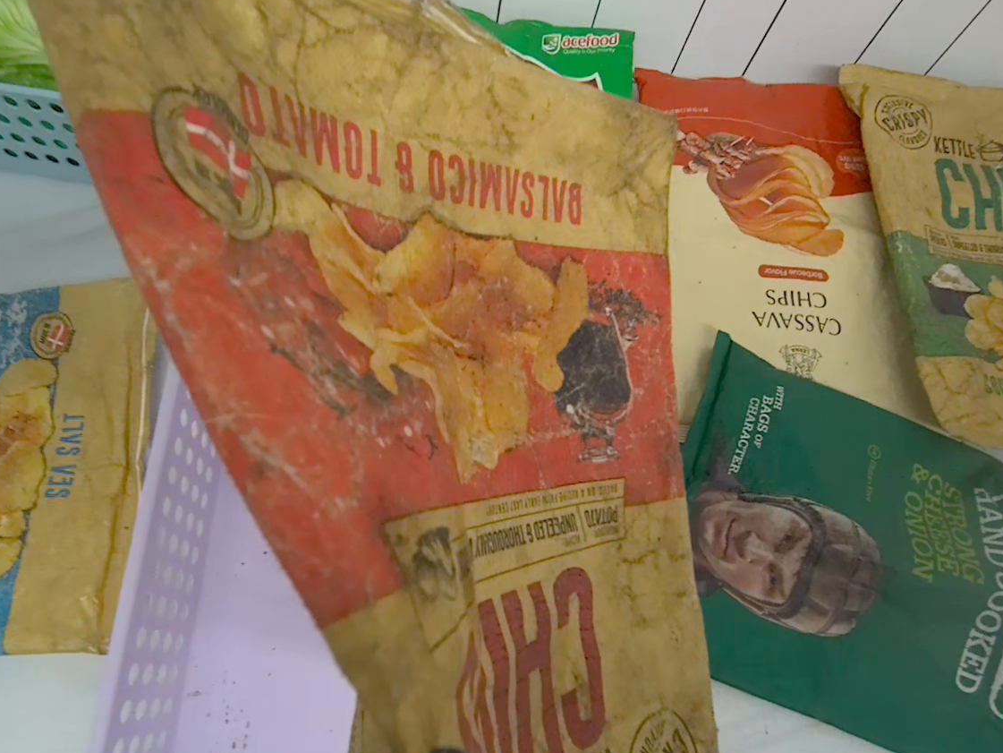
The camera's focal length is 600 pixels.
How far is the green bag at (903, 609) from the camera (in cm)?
36.3
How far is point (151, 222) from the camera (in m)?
0.088
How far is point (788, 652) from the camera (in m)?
0.350
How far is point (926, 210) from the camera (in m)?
0.430
